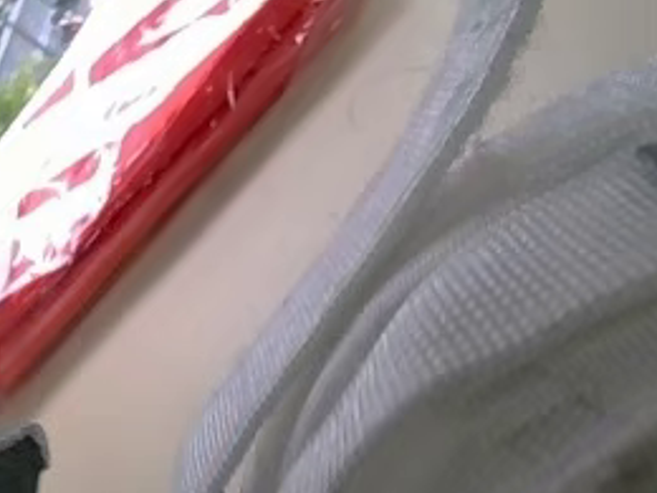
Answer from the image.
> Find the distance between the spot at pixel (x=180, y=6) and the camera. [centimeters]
The depth is 51.4 centimeters.
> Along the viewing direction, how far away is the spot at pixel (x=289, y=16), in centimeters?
Looks like 43.7 centimeters.
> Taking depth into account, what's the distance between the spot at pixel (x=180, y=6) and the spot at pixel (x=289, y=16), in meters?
Roughly 0.099 meters in a straight line.
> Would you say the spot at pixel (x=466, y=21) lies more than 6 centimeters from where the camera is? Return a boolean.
true
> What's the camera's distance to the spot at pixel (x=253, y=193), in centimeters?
I'd estimate 39.4 centimeters.
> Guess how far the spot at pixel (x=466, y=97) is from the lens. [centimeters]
It's roughly 10.5 centimeters from the lens.
